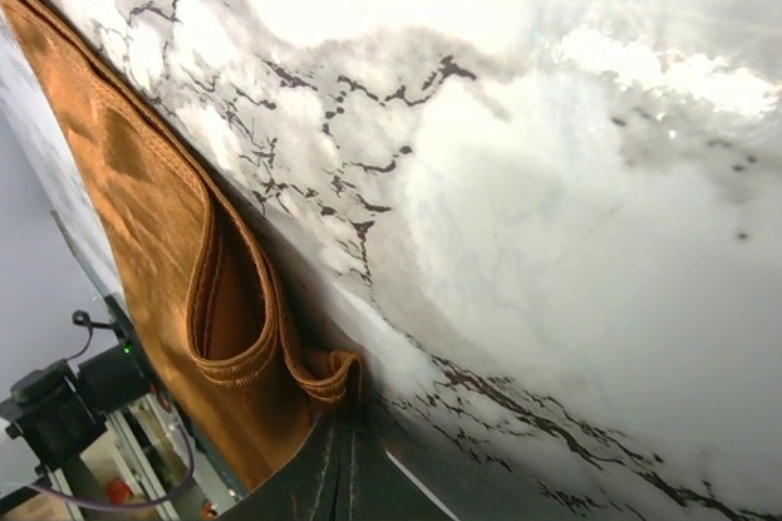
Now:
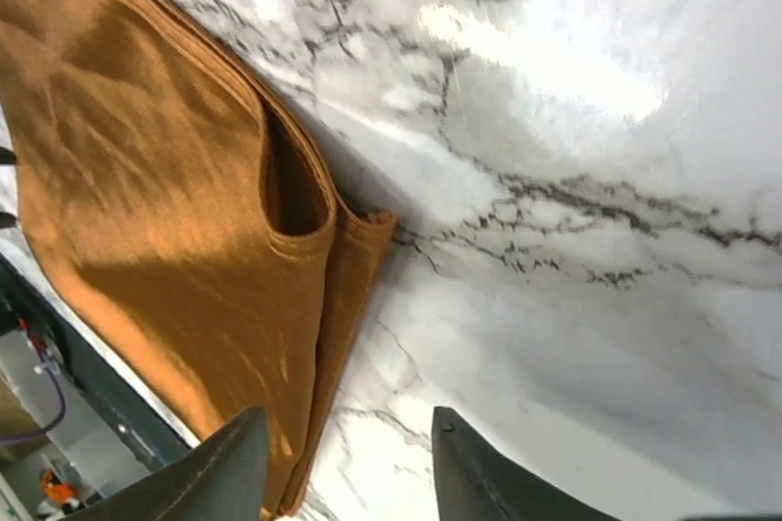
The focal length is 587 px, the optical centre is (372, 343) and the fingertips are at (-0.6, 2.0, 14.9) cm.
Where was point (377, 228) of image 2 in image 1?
[333, 371]
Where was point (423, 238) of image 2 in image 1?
[387, 401]
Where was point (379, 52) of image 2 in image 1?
[305, 211]
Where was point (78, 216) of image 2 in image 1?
[158, 301]
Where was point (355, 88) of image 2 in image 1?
[298, 241]
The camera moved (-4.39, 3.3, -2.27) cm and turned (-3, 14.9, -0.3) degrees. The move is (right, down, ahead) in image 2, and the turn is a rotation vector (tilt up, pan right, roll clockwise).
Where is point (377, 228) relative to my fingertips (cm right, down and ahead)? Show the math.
Same point in image 1: (333, 371)
Lens distortion: small
With the camera's turn undone = (333, 371) rotated by (3, -14.9, 0.3) degrees = (173, 340)
Shift in x = 173 - 377 = -204 px
Pixels from centre = 173 - 372 = -199 px
Depth = (focal length × move right - pixels from centre × move ahead) / shift = (587 × (-4.39) - (-199) × (-2.27)) / (-204) = (-2576.93 - 451.73) / (-204) = -3028.66 / (-204) = 14.8 cm
Right of the camera = (x - centre x) × depth / focal length = (377 - 372) × 14.8 / 587 = 0.1 cm
Down from the camera = (y - centre y) × depth / focal length = (228 - 343) × 14.8 / 587 = -2.9 cm
From the fingertips = (right, down, depth) - fingertips = (0.1, -2.9, 14.8) - (-0.6, 2.0, 14.9) = (0.7, -4.9, -0.1) cm
Between the fingers? no
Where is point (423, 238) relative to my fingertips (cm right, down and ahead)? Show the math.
Same point in image 1: (387, 401)
Lens distortion: small
With the camera's turn undone = (387, 401) rotated by (3, -14.9, 0.3) degrees = (232, 371)
Shift in x = 232 - 423 = -191 px
Pixels from centre = 232 - 372 = -140 px
Depth = (focal length × move right - pixels from centre × move ahead) / shift = (587 × (-4.39) - (-140) × (-2.27)) / (-191) = (-2576.93 - 317.8) / (-191) = -2894.73 / (-191) = 15.2 cm
Right of the camera = (x - centre x) × depth / focal length = (423 - 372) × 15.2 / 587 = 1.3 cm
Down from the camera = (y - centre y) × depth / focal length = (238 - 343) × 15.2 / 587 = -2.7 cm
From the fingertips = (right, down, depth) - fingertips = (1.3, -2.7, 15.2) - (-0.6, 2.0, 14.9) = (1.9, -4.7, 0.3) cm
Between the fingers? no
